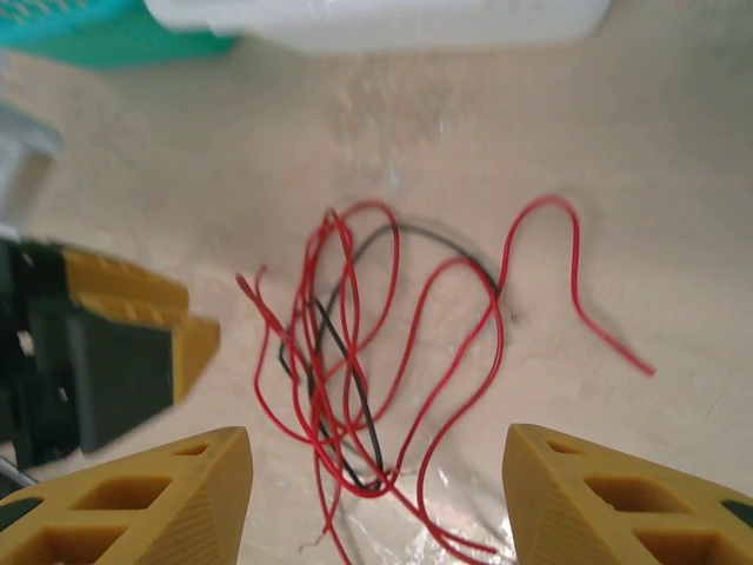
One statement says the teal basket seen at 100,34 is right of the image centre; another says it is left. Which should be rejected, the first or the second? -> the first
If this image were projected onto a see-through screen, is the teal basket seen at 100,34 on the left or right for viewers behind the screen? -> right
